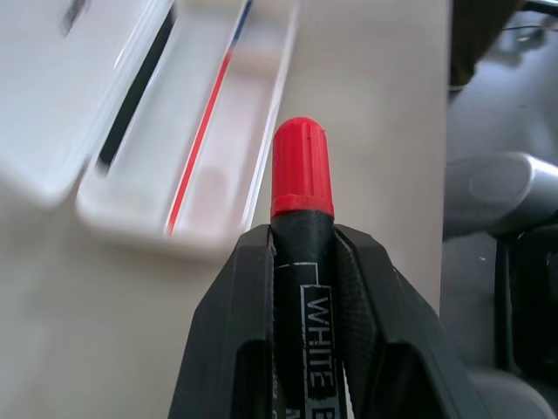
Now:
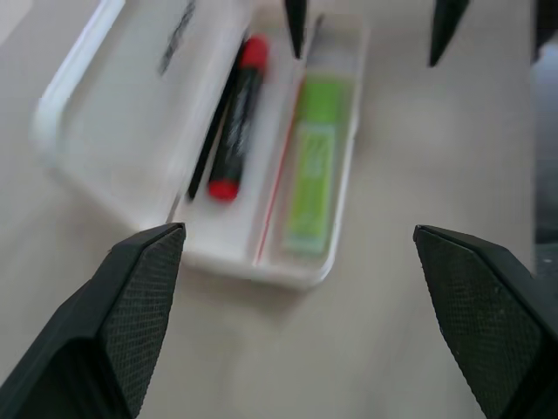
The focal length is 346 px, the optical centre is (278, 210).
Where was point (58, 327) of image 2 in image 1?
on the gripper
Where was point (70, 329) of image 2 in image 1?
on the gripper
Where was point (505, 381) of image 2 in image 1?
on the gripper
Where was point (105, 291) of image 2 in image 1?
on the gripper
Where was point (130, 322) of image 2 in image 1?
on the gripper
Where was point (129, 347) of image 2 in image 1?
on the gripper
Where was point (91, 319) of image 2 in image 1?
on the gripper
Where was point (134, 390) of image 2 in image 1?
on the gripper
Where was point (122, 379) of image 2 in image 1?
on the gripper
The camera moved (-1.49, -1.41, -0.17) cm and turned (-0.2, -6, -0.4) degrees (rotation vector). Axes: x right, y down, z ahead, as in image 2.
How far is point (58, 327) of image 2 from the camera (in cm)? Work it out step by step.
In image 1: it moves with the camera, so can't triangulate
Depth by eye: about 5.6 cm
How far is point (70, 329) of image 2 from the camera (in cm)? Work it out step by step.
In image 1: it moves with the camera, so can't triangulate
Depth by eye: about 5.5 cm
